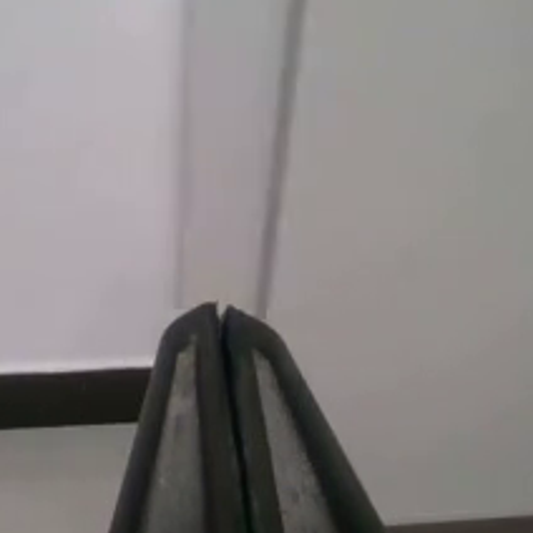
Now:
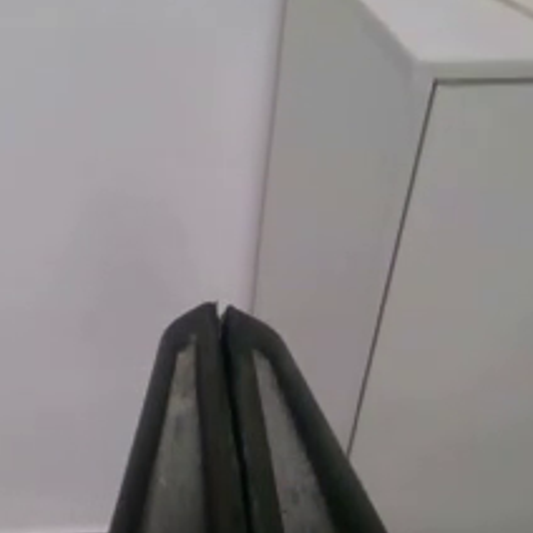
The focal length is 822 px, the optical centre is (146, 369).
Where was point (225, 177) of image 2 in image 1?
out of view
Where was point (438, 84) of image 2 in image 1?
out of view
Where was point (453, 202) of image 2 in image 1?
out of view
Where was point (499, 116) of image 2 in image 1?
out of view
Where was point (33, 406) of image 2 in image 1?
out of view
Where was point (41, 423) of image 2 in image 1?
out of view
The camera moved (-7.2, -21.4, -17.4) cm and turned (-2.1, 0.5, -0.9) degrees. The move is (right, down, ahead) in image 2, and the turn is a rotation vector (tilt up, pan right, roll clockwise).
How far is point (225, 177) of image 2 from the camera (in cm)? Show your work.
In image 1: out of view, so can't triangulate
Depth ≈ 68.7 cm
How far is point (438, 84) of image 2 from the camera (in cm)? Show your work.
In image 1: out of view, so can't triangulate
Depth ≈ 37.3 cm
